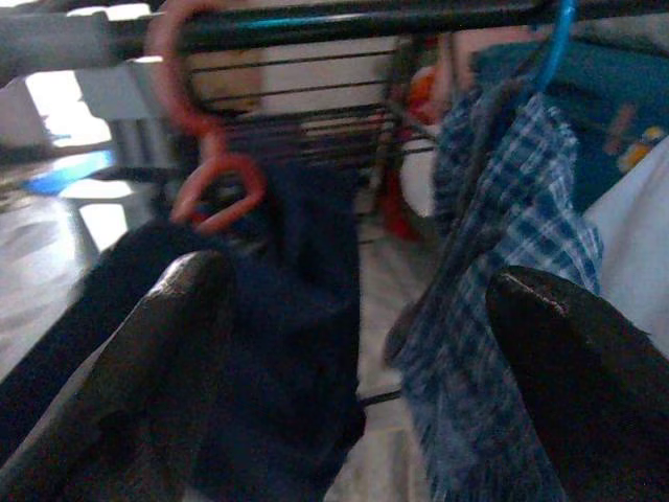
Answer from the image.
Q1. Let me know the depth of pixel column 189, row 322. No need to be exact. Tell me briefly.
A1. About 7 cm.

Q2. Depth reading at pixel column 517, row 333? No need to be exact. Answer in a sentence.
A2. The depth is 9 cm.

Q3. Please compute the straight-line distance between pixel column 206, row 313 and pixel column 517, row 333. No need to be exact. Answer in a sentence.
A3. It comes to 6 cm.

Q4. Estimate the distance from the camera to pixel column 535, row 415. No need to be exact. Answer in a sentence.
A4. I'd say 8 cm.

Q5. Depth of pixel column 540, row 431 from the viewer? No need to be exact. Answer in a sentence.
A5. It's about 8 cm away.

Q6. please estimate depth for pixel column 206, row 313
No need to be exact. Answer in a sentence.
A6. The camera is 8 cm from pixel column 206, row 313.

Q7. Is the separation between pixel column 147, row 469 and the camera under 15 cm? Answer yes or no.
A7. Yes

